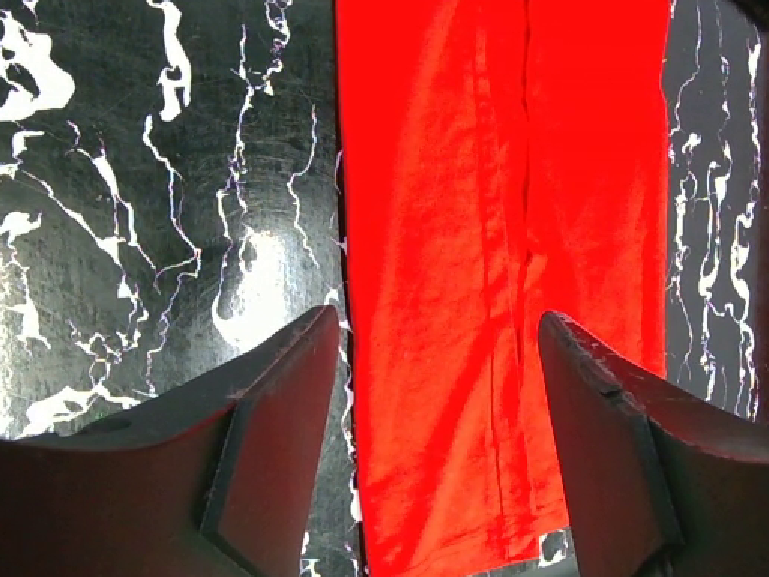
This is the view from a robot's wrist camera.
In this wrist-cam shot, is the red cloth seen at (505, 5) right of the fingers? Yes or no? Yes.
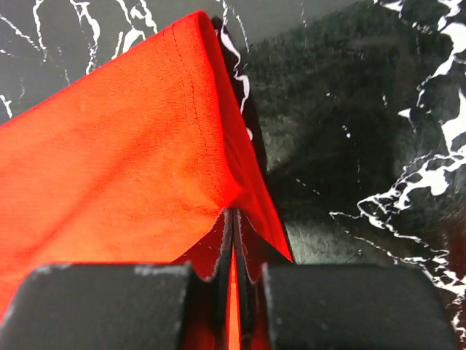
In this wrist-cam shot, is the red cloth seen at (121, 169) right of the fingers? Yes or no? No.
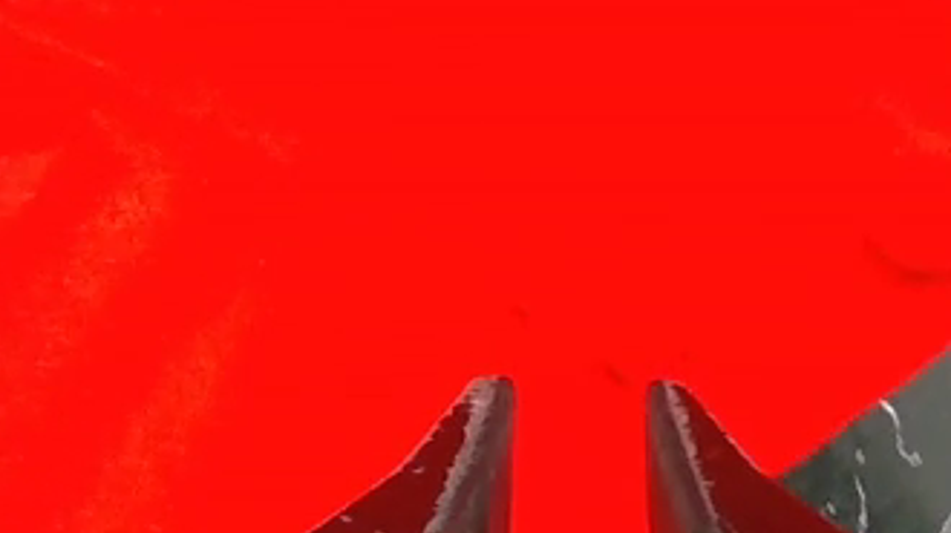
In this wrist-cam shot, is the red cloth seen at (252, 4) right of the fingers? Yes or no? No.
